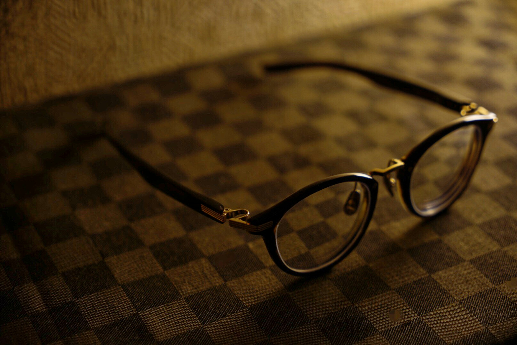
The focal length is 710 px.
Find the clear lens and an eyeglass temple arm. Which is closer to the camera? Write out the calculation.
Clear lens: pixel (321, 225), depth ≈ 32.0 cm
Eyeglass temple arm: pixel (385, 81), depth ≈ 39.3 cm
Comparison: 32.0 < 39.3
Closer: clear lens
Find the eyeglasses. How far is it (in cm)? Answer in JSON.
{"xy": [351, 195], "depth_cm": 30.2}
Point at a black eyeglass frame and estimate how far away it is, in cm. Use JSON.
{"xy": [365, 179], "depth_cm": 29.4}
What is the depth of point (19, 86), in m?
0.38
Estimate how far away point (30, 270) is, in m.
0.30
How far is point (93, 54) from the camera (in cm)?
39.2
